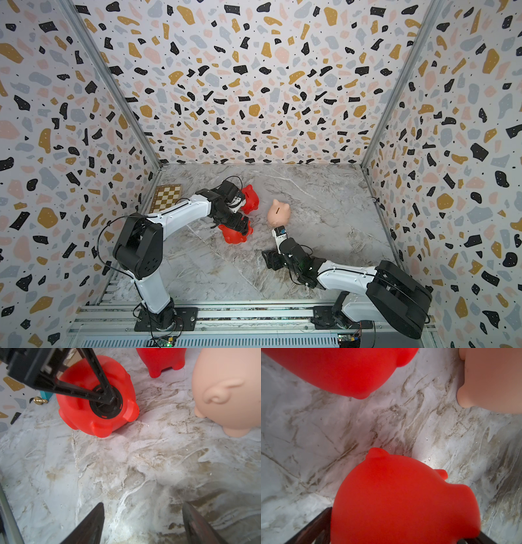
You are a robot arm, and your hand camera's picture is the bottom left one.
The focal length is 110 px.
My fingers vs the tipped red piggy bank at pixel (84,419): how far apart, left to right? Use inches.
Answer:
3.2 inches left to line up with the tipped red piggy bank at pixel (84,419).
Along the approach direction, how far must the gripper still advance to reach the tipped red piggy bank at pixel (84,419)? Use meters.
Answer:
0.083 meters from the fingertips.
